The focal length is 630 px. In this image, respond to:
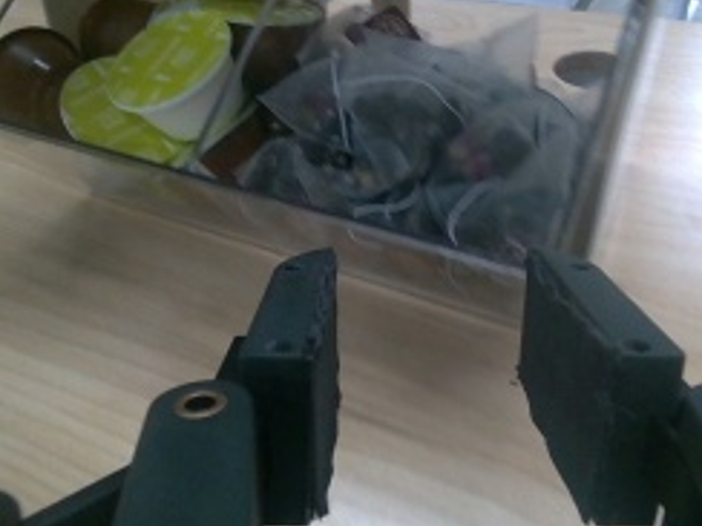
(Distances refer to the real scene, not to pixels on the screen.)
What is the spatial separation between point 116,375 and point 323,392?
201mm

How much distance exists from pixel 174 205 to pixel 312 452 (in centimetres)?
25.5

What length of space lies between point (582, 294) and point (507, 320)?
0.171 m

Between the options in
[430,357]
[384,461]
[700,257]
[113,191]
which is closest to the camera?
[384,461]

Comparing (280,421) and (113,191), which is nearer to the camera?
(280,421)

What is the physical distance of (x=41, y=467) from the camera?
9.05 inches

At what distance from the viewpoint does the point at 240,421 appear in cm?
6.7

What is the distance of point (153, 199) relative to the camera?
0.318 meters

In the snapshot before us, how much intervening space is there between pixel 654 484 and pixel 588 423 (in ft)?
0.033

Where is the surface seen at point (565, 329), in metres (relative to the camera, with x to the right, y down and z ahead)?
(0.029, 0.009, 0.084)

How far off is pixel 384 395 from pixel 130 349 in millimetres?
109

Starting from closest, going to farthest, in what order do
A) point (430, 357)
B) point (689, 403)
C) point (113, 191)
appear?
point (689, 403) < point (430, 357) < point (113, 191)

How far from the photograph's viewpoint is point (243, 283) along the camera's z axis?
286 millimetres

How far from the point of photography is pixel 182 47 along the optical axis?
24.4 centimetres

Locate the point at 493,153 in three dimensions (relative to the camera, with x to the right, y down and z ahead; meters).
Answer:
(0.050, -0.038, 0.216)

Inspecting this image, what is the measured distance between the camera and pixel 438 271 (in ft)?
0.739

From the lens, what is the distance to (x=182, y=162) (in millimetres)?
246

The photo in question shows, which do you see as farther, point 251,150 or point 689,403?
point 251,150

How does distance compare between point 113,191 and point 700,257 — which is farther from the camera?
point 113,191

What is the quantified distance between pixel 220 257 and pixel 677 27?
34.8cm

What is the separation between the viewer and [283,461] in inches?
3.05

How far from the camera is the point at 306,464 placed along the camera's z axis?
3.03 inches

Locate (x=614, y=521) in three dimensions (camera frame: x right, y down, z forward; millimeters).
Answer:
(33, 33, 77)
